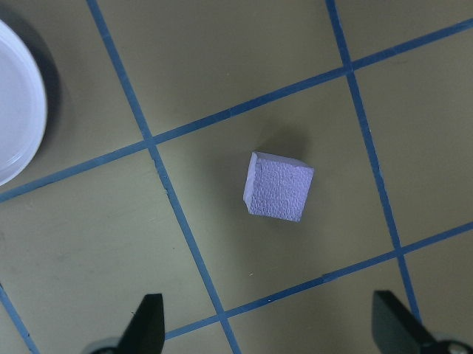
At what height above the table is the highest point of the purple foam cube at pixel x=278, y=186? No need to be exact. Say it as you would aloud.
Six centimetres
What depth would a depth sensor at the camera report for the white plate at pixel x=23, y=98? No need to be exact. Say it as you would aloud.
Thirty-seven centimetres
